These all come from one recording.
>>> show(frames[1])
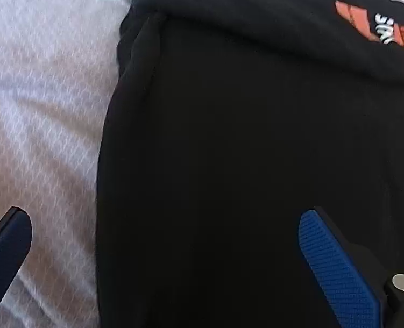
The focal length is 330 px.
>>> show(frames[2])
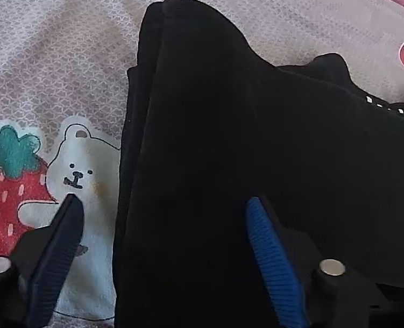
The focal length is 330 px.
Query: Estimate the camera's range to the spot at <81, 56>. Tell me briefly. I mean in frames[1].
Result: It's about 17.7 centimeters away.
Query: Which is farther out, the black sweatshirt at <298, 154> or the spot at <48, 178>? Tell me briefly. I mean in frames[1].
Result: My answer is the black sweatshirt at <298, 154>.
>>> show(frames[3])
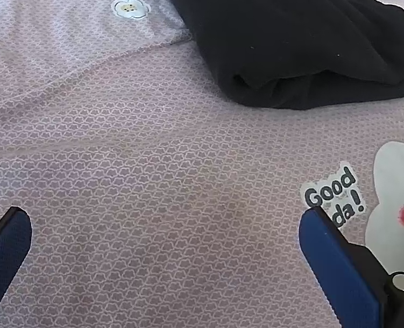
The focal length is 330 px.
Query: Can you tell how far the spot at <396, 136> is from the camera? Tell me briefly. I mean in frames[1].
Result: 21.0 centimeters or so.
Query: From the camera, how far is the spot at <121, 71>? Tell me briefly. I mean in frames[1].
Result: Close to 17.1 centimeters.
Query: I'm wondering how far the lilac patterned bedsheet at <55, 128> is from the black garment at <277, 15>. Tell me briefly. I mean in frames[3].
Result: I'd say 14.9 centimeters.
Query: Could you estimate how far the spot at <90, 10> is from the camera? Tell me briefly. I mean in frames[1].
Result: It's about 20.7 centimeters away.
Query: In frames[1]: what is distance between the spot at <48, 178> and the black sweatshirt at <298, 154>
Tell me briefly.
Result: 12.7 centimeters
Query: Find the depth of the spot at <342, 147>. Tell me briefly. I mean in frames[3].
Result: Maybe 20.4 centimeters.
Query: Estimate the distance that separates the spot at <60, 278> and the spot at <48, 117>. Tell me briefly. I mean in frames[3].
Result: Close to 8.6 centimeters.
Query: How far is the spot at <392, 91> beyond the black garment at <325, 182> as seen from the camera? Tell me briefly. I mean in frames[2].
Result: Roughly 11.8 centimeters farther from the camera.
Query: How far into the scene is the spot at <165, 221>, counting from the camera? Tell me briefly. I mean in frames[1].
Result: The depth is 13.4 centimeters.
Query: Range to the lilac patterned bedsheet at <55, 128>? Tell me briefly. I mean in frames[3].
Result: Looks like 15.8 centimeters.
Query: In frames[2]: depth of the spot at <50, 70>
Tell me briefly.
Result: I'd estimate 15.2 centimeters.
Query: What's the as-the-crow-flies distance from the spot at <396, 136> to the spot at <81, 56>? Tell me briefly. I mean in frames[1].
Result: ~21.9 centimeters
